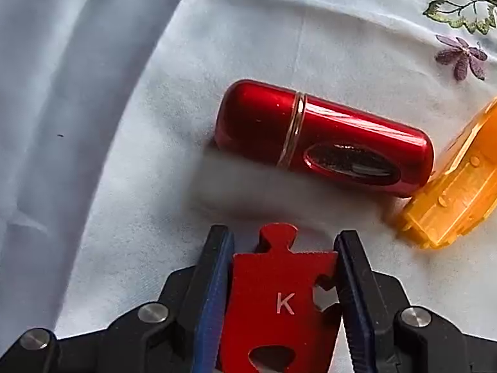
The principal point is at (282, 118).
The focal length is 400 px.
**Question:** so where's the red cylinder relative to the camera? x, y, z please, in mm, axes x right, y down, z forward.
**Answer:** (-1, -3, 117)

